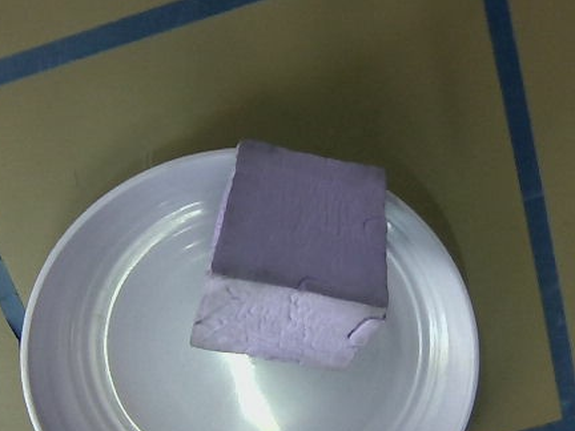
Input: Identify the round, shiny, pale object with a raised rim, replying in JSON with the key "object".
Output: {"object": "plate"}
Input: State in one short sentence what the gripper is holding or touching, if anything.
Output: No gripper is visible in the photo, and nothing is seen being held or touched by one.
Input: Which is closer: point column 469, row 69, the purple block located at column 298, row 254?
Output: Between point column 469, row 69 and the purple block located at column 298, row 254, the one closer to the camera is the purple block located at column 298, row 254.
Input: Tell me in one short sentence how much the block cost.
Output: I can't tell the block's price from a photo.
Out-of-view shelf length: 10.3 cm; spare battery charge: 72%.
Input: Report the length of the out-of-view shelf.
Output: 10.3 cm
